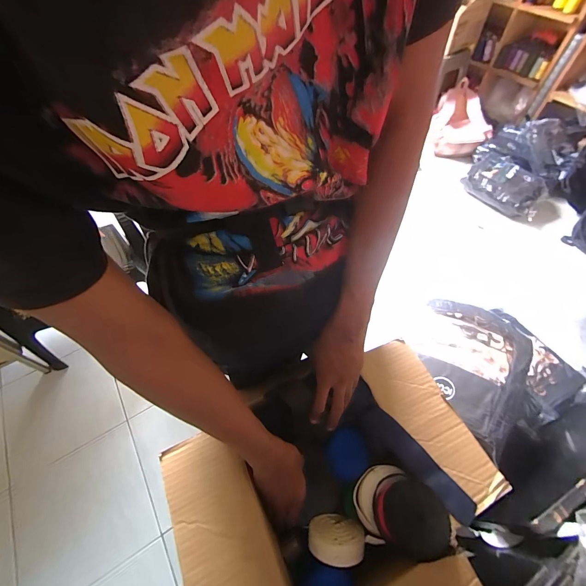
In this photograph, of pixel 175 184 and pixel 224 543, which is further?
pixel 224 543

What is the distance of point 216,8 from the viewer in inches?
5.74

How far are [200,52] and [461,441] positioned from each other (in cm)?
55.9

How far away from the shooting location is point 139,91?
0.491 feet

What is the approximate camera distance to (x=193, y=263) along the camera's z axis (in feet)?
0.99

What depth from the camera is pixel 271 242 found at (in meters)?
0.30

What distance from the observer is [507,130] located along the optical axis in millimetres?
1941

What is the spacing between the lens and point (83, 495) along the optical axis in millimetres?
932

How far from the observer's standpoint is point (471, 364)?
0.69 m

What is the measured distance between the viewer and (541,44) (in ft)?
5.78

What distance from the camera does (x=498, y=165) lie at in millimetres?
1701

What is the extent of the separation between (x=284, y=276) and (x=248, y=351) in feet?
0.80

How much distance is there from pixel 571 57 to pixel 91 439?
9.650 ft

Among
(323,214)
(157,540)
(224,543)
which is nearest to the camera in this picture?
(323,214)

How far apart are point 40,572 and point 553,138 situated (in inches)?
111.95

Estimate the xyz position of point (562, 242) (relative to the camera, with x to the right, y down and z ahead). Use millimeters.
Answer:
(1452, -275, 1600)

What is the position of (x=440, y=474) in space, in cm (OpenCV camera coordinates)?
(21.1, 25.8, 42.3)

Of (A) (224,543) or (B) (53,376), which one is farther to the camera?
(B) (53,376)

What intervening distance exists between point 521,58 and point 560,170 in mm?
810

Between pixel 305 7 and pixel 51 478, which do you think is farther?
pixel 51 478

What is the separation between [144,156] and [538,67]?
260.3cm

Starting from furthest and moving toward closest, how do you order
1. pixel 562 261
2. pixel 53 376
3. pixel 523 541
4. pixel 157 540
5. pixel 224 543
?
pixel 562 261 → pixel 53 376 → pixel 157 540 → pixel 523 541 → pixel 224 543

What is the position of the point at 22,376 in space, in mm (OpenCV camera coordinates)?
(-1088, 335, 1195)
